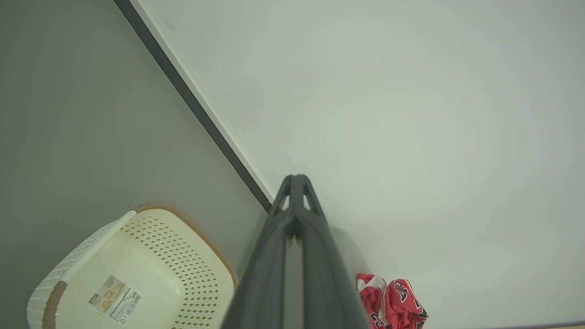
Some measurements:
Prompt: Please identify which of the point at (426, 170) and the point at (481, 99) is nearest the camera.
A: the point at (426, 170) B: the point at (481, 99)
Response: B: the point at (481, 99)

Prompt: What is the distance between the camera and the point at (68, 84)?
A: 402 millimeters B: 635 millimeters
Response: A: 402 millimeters

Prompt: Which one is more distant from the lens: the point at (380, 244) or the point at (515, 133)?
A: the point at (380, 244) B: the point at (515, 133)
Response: A: the point at (380, 244)

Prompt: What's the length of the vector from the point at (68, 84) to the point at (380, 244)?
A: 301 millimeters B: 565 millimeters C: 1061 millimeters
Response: C: 1061 millimeters

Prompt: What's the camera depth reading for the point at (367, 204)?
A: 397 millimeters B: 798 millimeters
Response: B: 798 millimeters

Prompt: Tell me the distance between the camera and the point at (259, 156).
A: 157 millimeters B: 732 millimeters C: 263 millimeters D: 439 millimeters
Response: B: 732 millimeters

